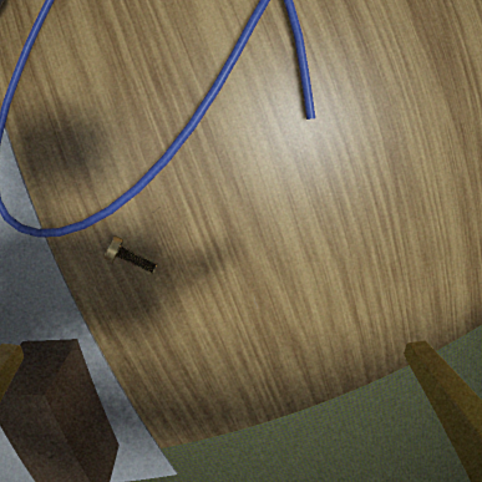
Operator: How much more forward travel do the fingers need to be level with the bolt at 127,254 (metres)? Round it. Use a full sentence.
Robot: Counting only the direction the gripper points, the bolt at 127,254 is ahead of the jaw tips by 0.12 m.
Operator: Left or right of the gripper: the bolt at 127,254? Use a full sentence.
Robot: With the gripper as reference, the bolt at 127,254 sits to the left.
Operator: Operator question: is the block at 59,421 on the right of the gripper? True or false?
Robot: false
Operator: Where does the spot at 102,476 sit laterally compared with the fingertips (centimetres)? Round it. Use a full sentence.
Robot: Laterally, the spot at 102,476 lies away from the gripper tips by 8 cm left.
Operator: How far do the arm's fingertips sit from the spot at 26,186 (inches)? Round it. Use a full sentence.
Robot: Right now, the spot at 26,186 is 7 in from the gripper tips.
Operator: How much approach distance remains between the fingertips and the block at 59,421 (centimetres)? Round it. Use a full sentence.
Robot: Along the tool axis, the block at 59,421 sits beyond the tool tip by 6 cm.
